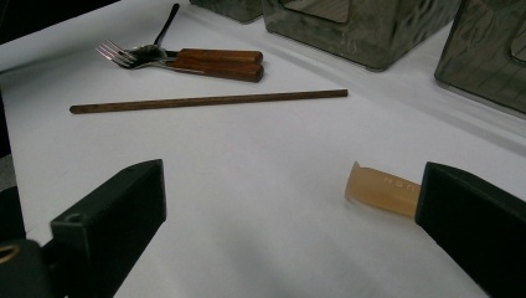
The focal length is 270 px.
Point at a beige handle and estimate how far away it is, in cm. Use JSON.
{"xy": [381, 189], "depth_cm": 13.8}
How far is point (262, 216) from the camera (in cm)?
15.1
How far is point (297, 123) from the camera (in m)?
0.195
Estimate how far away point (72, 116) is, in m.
0.255
